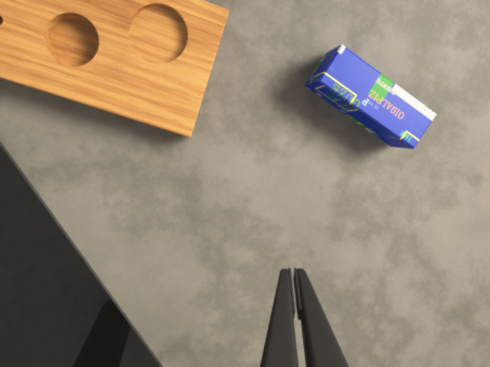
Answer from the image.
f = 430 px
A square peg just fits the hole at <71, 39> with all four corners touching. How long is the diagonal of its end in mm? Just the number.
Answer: 24
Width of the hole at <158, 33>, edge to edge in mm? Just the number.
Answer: 27
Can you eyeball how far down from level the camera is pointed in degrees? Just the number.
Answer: 80
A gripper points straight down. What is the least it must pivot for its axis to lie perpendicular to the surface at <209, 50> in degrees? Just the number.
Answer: 0
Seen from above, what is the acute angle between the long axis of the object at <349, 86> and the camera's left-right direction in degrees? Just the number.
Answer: 33
